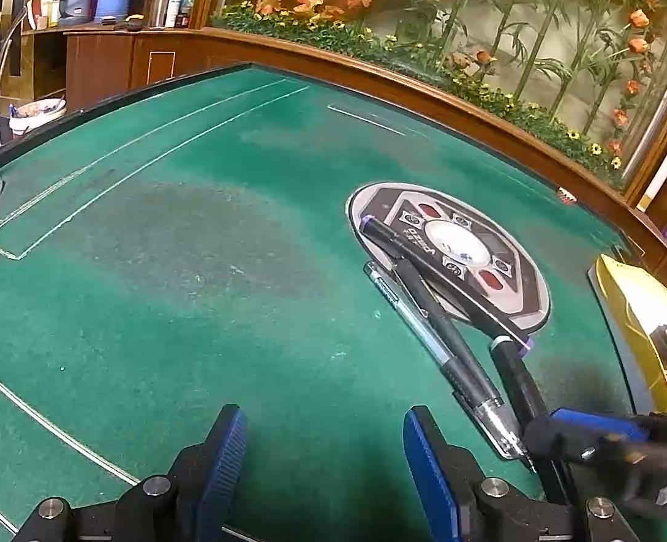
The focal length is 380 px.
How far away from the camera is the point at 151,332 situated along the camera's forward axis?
0.16 metres

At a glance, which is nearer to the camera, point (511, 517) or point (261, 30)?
point (511, 517)

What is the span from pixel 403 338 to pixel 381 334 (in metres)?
0.01

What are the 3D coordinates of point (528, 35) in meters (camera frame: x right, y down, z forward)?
(0.689, -0.862, 1.014)

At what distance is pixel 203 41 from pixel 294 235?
4.450 feet

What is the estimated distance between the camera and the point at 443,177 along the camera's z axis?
42.7cm

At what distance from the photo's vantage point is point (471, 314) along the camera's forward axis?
0.24 metres

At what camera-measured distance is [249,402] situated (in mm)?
150

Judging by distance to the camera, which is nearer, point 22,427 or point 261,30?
point 22,427

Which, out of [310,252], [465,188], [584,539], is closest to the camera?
[584,539]

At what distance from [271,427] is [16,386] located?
0.12 metres

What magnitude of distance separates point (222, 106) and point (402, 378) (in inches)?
15.46

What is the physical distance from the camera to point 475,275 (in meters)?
0.28

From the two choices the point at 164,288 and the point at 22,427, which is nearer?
the point at 22,427

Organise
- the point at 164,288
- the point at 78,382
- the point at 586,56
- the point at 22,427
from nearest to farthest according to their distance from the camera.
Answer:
the point at 22,427 → the point at 78,382 → the point at 164,288 → the point at 586,56

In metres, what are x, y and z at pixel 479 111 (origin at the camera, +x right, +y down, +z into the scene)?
(0.501, -0.560, 1.149)

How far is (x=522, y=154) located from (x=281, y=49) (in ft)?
3.02

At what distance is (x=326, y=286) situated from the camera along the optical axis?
0.22m

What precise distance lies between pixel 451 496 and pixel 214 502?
5.6 cm

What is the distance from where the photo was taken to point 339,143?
0.41 metres

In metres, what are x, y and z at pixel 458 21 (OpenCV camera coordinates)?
(0.435, -0.887, 1.058)

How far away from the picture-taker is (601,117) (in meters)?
1.09

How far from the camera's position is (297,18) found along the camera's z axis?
3.748 feet
